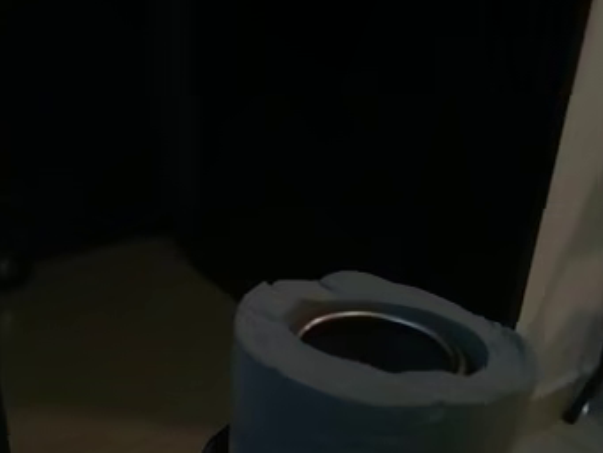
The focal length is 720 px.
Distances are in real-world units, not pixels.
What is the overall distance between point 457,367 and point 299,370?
2.0cm

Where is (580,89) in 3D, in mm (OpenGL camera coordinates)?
(355, 173, -947)

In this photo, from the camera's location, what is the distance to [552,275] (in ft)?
3.565

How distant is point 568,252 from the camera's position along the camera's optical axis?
3.586 ft

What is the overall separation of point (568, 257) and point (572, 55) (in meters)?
0.327

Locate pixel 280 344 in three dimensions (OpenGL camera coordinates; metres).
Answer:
(-0.002, -0.010, -0.062)

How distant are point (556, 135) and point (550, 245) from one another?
0.179 metres

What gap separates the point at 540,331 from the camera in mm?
1133

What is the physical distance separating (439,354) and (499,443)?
0.53 inches

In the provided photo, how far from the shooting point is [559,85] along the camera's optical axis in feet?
3.023

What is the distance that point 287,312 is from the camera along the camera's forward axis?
0.242 ft

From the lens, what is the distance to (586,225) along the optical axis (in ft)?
3.604

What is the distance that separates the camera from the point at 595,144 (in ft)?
3.359

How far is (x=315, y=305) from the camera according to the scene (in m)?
0.076

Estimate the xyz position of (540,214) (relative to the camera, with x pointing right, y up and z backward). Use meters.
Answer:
(0.322, 0.013, -0.990)

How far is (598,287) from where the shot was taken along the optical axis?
1203 mm
